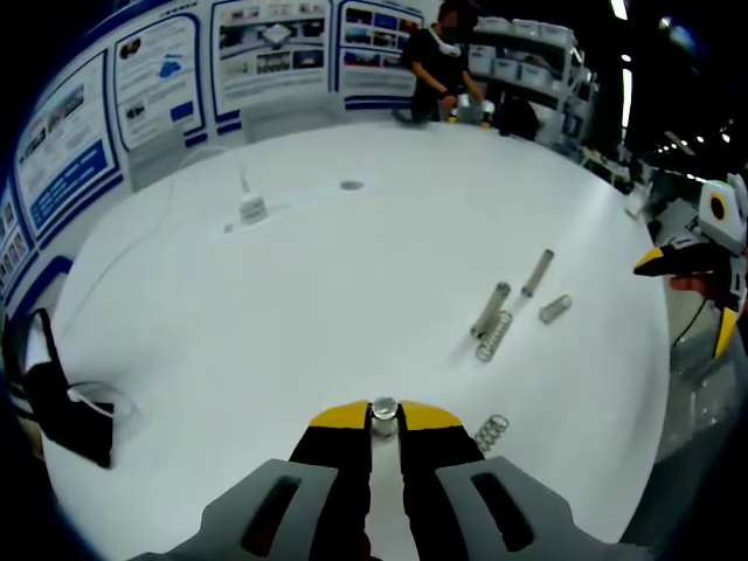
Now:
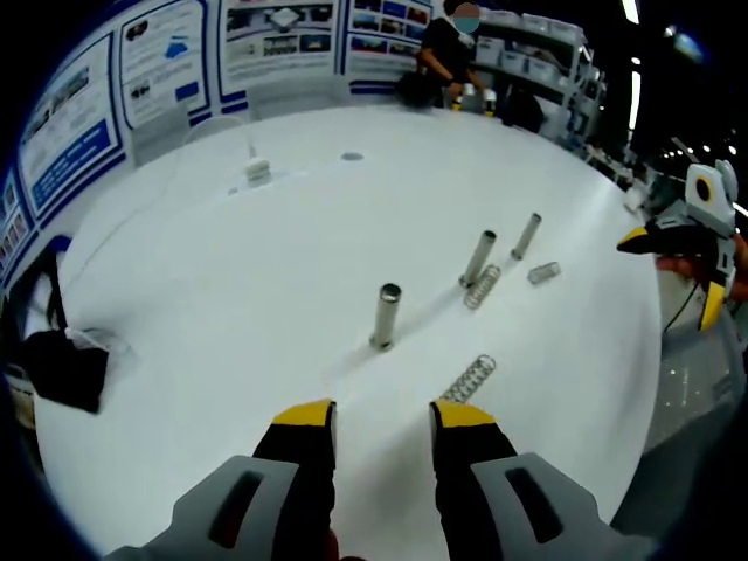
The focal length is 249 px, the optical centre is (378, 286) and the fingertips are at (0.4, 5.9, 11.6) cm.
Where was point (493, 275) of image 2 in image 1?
[506, 321]
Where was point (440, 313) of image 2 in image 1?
[452, 368]
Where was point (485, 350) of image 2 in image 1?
[498, 402]
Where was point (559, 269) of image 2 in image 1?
[570, 301]
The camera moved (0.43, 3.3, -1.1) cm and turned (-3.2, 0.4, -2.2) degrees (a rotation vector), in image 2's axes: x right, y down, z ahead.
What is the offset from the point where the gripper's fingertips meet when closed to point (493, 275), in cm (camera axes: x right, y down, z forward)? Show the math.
Same point in image 1: (506, 321)
Lens distortion: too large to triangulate
Depth ≈ 22.1 cm
Right of the camera ≈ 11.1 cm
Down from the camera ≈ -1.1 cm
Offset = (right, down, depth) − fingertips = (11.1, -1.1, 22.1) − (0.4, 5.9, 11.6) = (10.7, -7.0, 10.5) cm
Between the fingers? no
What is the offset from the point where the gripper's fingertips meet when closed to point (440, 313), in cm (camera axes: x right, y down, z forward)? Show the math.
Same point in image 1: (452, 368)
Lens distortion: too large to triangulate
Depth ≈ 19.5 cm
Right of the camera ≈ 5.0 cm
Down from the camera ≈ 2.2 cm
Offset = (right, down, depth) − fingertips = (5.0, 2.2, 19.5) − (0.4, 5.9, 11.6) = (4.6, -3.7, 7.9) cm
Between the fingers? no
